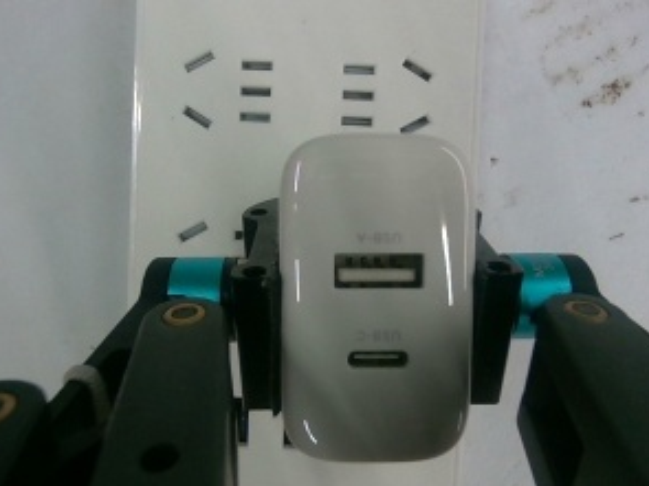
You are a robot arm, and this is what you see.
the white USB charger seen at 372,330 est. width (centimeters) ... 3.5
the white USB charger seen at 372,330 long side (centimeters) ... 6.1
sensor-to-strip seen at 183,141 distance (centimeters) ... 11.9
